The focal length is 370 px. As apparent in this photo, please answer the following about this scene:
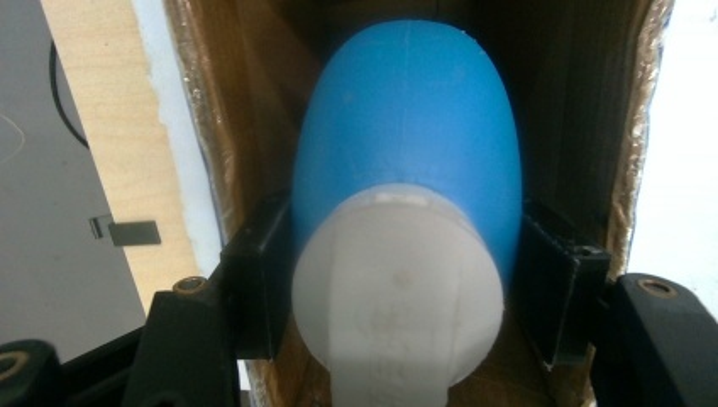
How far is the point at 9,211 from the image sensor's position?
1.112 m

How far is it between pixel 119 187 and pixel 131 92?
8.1cm

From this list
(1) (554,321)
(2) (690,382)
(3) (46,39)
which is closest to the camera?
(2) (690,382)

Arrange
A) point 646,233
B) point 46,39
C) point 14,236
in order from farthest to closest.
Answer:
point 14,236
point 46,39
point 646,233

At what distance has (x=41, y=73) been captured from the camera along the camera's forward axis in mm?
967

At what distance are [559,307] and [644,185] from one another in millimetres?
215

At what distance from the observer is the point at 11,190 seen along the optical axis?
1088mm

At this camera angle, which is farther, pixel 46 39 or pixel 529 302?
pixel 46 39

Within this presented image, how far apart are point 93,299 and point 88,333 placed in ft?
0.473

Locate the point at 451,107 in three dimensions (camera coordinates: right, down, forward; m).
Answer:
(0.019, -0.020, 0.077)

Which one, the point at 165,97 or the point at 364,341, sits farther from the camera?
the point at 165,97

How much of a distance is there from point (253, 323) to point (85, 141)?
1.193 m

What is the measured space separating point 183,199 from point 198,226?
2.6cm

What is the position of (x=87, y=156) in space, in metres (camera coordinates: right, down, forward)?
(-0.763, -0.132, 1.022)

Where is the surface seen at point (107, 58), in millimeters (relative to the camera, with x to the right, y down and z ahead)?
(-184, -106, 266)

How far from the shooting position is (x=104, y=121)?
0.283 meters

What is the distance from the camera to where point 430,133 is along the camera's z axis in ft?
0.244

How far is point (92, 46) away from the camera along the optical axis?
0.868ft

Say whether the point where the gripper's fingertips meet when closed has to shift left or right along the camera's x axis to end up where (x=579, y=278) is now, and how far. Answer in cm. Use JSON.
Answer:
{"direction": "right", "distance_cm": 3.3}

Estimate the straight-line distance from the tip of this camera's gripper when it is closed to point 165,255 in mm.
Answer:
277

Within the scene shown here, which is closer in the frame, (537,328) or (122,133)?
(537,328)

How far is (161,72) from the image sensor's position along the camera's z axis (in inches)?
9.65

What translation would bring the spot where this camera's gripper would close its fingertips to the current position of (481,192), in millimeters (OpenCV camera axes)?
(15, -10, -38)

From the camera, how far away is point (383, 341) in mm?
61

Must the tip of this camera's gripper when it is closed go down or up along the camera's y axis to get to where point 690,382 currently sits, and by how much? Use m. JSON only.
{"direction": "down", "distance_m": 0.016}

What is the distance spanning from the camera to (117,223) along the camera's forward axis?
1.027 ft

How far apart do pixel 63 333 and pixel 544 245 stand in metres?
1.626
